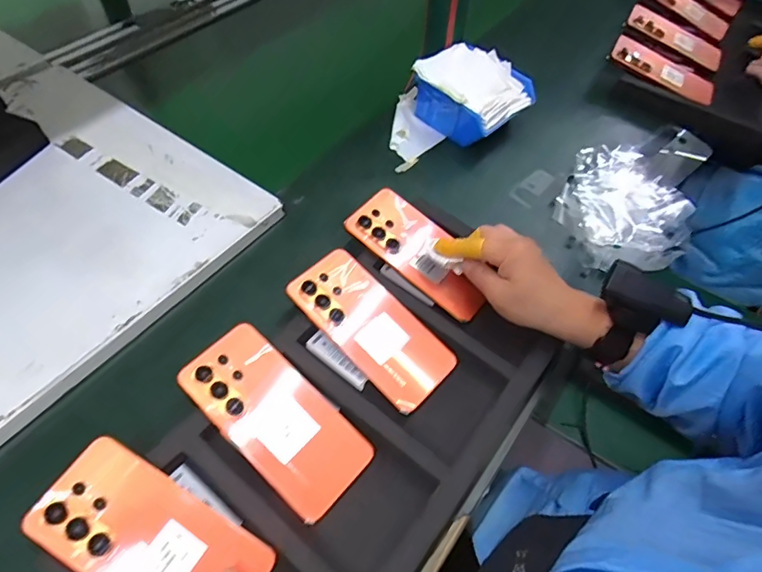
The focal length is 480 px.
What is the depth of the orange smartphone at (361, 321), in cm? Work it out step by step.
Edge pixels: (312, 265), (433, 390)
True size parallel to the image plane ≈ 17.3 cm
Size in pixels = √((433 - 312)² + (390 - 265)²) = 174 px
Distance = focal length · true size / size in pixels = 480 · 17.3 / 174 = 47.7 cm
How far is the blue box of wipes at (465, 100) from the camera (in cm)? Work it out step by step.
Edge pixels: (416, 96), (535, 96)
True size parallel to the image plane ≈ 17.3 cm
Size in pixels = 535 - 416 = 119 px
Distance = focal length · true size / size in pixels = 480 · 17.3 / 119 = 69.8 cm
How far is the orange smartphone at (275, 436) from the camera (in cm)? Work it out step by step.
Edge pixels: (208, 347), (344, 492)
True size parallel to the image plane ≈ 17.3 cm
Size in pixels = √((344 - 208)² + (492 - 347)²) = 199 px
Distance = focal length · true size / size in pixels = 480 · 17.3 / 199 = 41.7 cm
